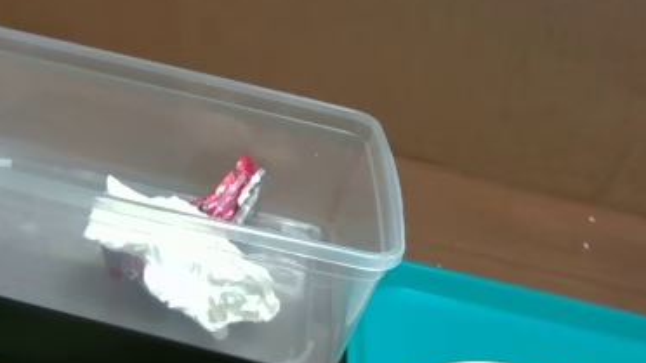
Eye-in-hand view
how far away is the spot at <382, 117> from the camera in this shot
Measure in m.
0.622 m

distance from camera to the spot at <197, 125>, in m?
0.406 m

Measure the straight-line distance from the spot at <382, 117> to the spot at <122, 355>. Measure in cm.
42.5 cm

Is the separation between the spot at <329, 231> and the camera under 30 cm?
no

